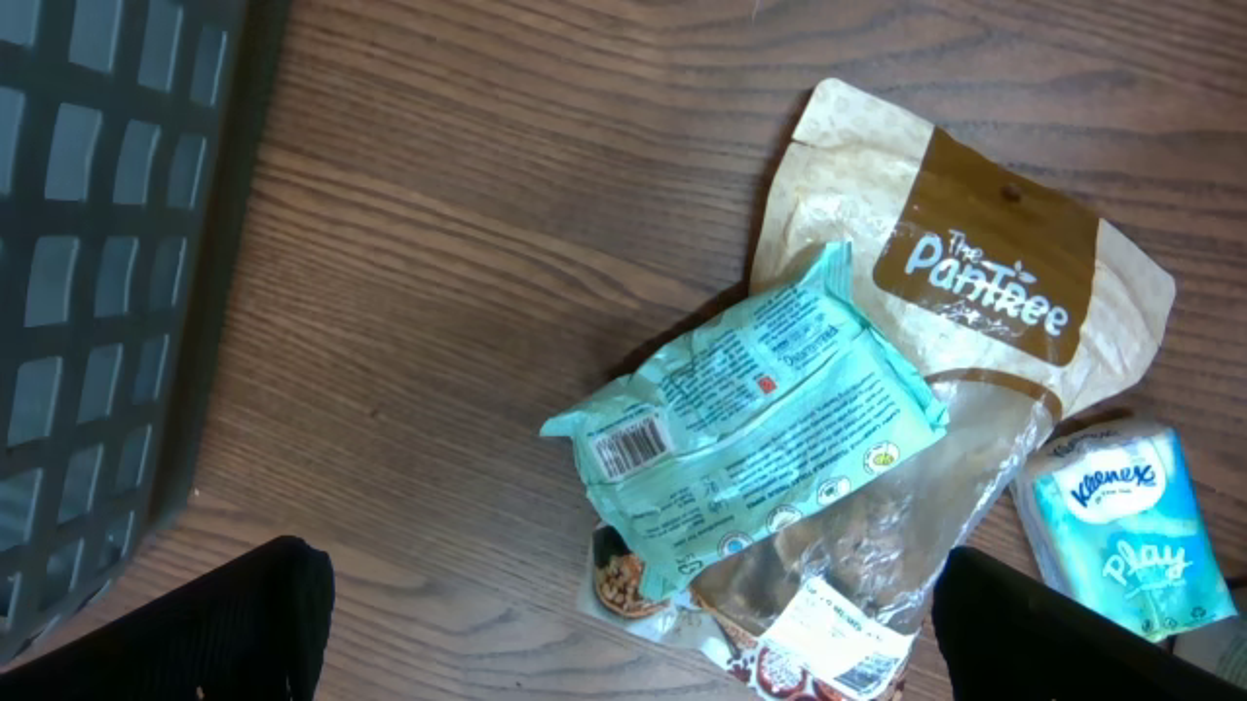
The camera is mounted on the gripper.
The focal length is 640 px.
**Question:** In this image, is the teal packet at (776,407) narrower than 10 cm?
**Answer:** Yep.

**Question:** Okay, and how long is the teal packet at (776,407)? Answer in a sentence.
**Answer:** The span of the teal packet at (776,407) along its longest direction is 11.5 cm.

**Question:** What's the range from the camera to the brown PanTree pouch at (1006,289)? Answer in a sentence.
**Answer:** From the viewpoint of this photo, the brown PanTree pouch at (1006,289) is 20.6 cm away.

